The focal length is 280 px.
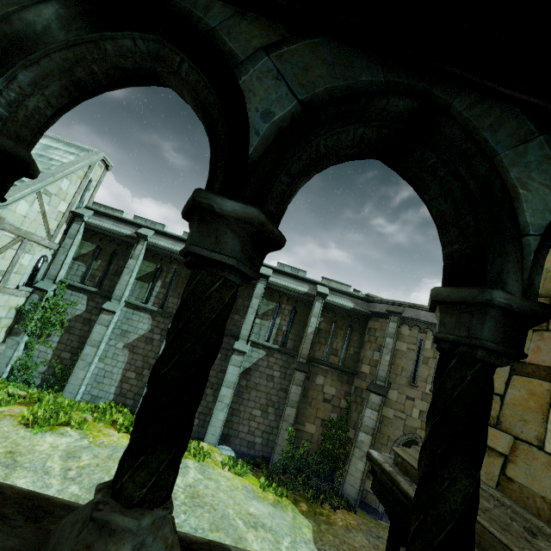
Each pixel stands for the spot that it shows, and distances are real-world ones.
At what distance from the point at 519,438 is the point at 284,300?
46.5ft

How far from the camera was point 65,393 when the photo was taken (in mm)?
13750

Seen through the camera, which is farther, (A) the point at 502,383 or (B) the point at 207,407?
(B) the point at 207,407

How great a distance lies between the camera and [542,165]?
3.25 ft

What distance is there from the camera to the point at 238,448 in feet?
47.6

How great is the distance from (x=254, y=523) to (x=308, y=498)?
4172mm

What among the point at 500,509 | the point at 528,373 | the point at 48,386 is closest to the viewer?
the point at 500,509

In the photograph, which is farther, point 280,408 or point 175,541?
point 280,408

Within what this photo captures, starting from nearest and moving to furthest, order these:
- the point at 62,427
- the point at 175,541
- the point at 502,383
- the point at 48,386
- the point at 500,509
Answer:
the point at 175,541 < the point at 500,509 < the point at 502,383 < the point at 62,427 < the point at 48,386

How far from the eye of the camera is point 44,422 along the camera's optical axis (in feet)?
35.5

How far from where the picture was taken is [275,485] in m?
12.2

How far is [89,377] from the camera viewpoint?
1447 centimetres

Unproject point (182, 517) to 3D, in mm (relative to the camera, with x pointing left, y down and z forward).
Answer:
(2813, 7367, 8375)

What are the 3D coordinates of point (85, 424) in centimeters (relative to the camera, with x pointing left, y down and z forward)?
(823, 644, 1194)

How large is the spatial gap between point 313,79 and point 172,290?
16431mm

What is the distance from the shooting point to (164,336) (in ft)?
50.8

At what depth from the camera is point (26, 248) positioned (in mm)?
13633

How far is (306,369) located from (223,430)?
543 centimetres

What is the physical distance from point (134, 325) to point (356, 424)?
1344cm

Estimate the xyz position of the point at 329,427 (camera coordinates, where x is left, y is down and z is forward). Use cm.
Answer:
(-298, 843, 1528)

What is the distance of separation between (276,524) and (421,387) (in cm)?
916

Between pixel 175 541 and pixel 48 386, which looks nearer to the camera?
pixel 175 541

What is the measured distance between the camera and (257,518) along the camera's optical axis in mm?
9555
